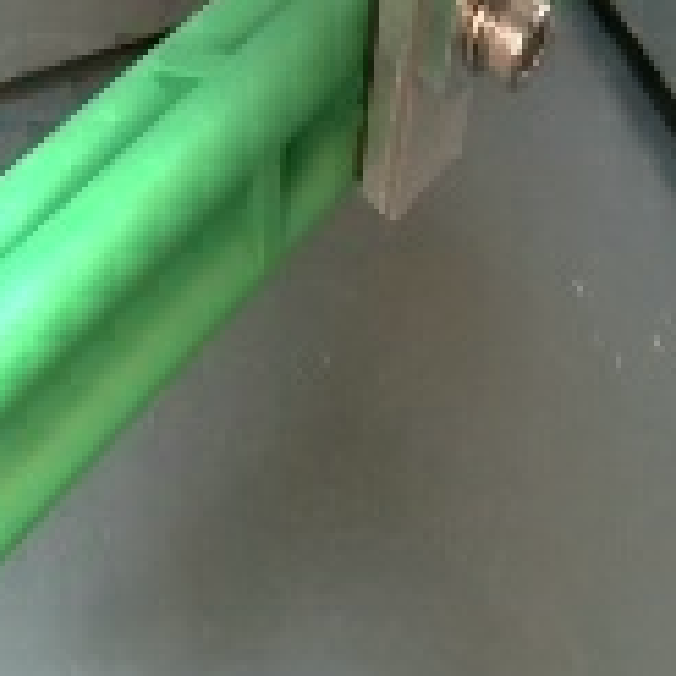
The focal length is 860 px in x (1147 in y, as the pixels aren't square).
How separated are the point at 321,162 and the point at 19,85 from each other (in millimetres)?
169

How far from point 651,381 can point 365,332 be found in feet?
0.262

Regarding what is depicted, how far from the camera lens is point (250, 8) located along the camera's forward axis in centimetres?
12.4

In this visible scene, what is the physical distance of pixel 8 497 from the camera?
0.359 ft

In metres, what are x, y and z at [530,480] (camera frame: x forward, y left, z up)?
(0.231, -0.050, -0.028)

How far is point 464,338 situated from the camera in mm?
247

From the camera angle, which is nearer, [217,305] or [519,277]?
[217,305]

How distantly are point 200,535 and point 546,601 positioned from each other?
0.086 m

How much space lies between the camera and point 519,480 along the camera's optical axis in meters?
0.231

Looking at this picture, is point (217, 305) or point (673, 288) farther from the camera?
point (673, 288)

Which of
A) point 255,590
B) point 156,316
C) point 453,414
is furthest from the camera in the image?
point 453,414

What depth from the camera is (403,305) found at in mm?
249

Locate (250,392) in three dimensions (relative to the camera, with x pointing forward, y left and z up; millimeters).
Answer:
(234, 24, -11)

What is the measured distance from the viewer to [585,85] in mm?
291

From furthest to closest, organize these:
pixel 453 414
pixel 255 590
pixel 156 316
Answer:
pixel 453 414, pixel 255 590, pixel 156 316

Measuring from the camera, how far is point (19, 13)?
257mm

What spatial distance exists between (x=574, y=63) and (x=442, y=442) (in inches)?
4.78

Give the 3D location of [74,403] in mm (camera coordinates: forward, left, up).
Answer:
(113, 35, -7)

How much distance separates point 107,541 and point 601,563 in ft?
0.406

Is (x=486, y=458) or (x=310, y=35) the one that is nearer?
(x=310, y=35)

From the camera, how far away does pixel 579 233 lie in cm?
26.5

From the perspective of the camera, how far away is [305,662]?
0.207 metres
